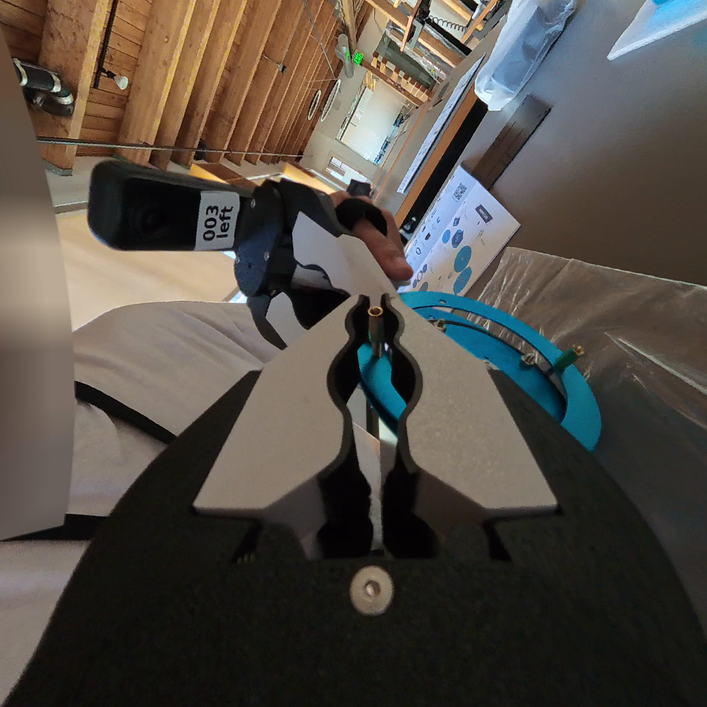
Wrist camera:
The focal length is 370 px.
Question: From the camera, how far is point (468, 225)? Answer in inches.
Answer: 18

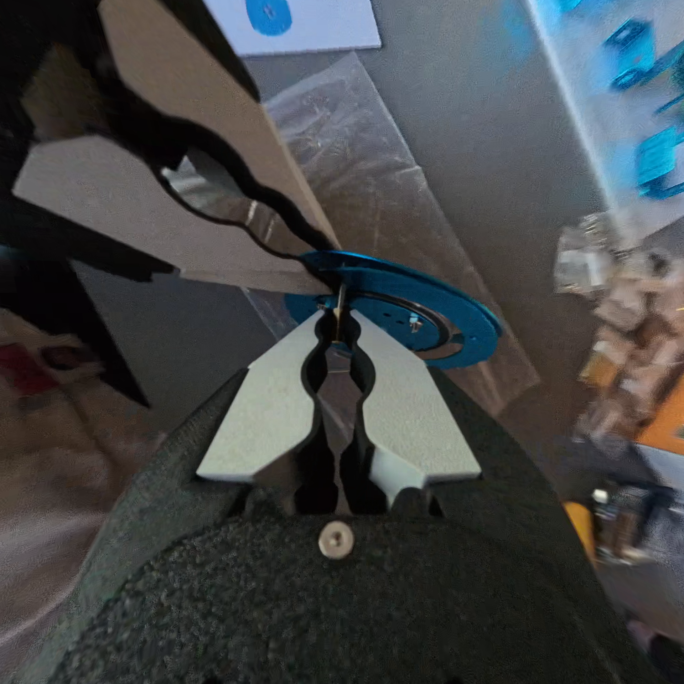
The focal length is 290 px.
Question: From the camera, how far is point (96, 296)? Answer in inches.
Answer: 8

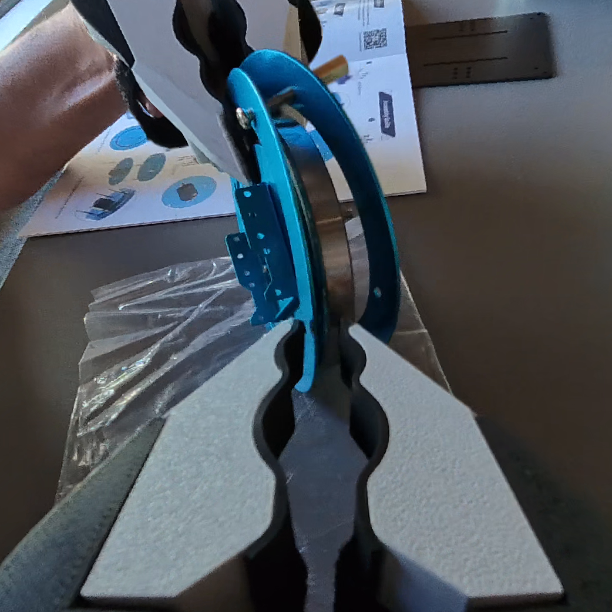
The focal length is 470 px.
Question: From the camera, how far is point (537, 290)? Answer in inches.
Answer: 9

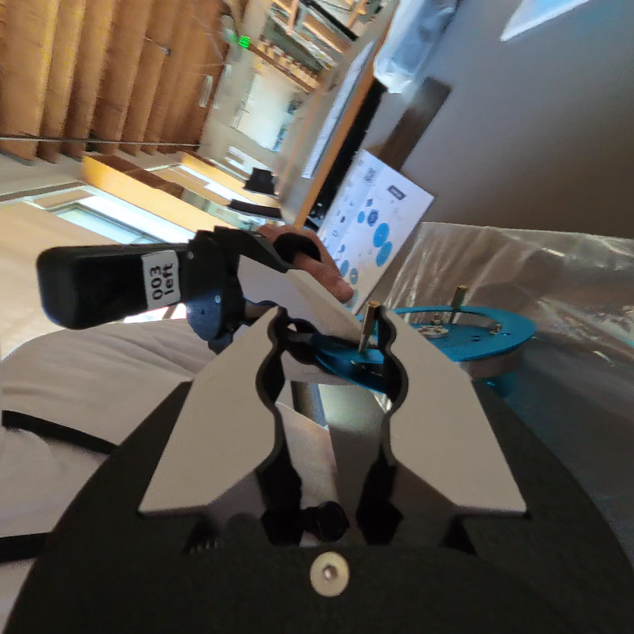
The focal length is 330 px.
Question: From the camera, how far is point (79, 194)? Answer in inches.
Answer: 167

